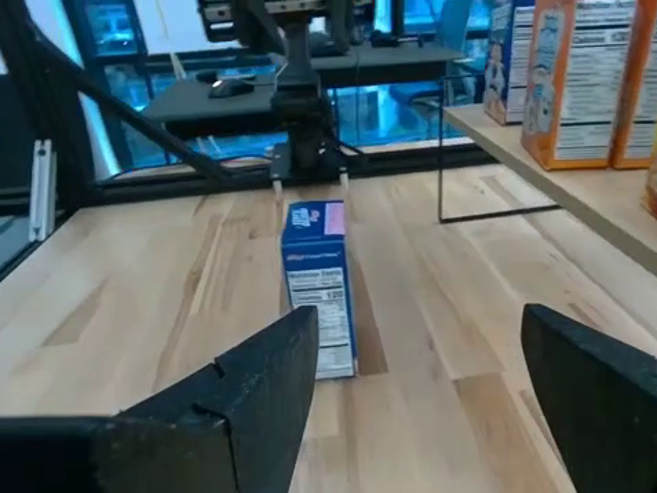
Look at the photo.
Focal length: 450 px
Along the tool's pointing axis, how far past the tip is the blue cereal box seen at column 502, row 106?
Still 13.7 inches.
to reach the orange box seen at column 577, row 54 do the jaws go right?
yes
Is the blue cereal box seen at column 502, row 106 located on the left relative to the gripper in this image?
no
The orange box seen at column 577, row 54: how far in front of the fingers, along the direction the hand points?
Approx. 7.7 inches.
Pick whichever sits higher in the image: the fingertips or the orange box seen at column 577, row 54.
In the image, the orange box seen at column 577, row 54 appears higher than the fingertips.
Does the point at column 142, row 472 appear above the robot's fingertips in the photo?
No.
